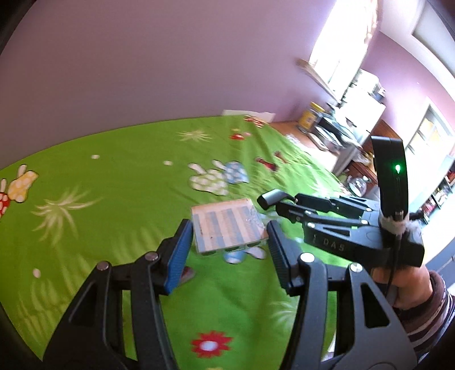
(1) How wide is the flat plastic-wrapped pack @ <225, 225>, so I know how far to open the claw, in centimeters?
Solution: 4.8 centimeters
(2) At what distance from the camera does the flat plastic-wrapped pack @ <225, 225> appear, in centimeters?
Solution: 11.8 centimeters
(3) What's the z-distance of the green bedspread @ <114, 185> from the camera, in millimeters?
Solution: 174 millimeters
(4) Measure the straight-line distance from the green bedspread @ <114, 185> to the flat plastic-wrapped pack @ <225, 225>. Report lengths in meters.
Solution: 0.146 meters
